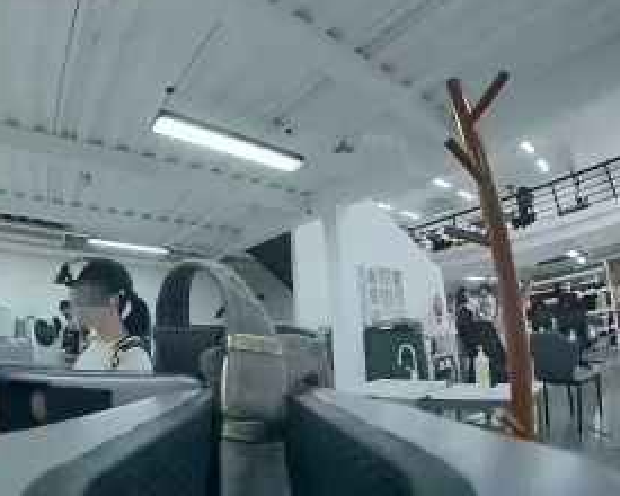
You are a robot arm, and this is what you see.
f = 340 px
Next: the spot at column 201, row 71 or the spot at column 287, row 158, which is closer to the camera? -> the spot at column 201, row 71
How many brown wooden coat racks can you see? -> One
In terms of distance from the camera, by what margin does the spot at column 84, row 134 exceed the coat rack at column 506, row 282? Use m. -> 1.85 m
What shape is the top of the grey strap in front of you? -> A curved loop
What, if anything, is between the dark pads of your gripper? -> A grey fabric strap with yellow-edged bands is between the pads.
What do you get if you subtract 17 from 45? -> Subtracting 17 from 45 gives 28.
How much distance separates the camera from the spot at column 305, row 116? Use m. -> 2.52 m
